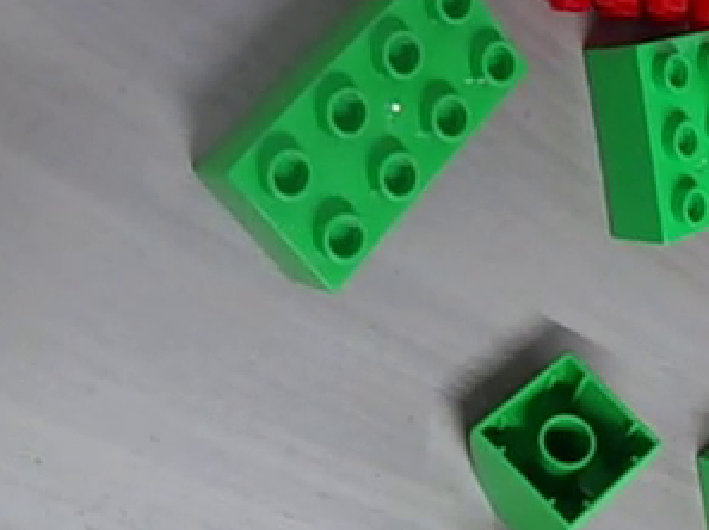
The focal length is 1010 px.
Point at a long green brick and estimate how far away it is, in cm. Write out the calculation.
Position in the image: (667, 118)
Edge pixels: (658, 41), (687, 237)
Size in the image = √((687 − 658)² + (237 − 41)²) = 198 px
Real size ≈ 4.8 cm
Depth = focal length × real size / size in the image = 1010 × 4.8 / 198 = 24.5 cm
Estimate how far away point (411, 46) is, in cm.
19.3
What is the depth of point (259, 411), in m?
0.198
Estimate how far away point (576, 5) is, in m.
0.232
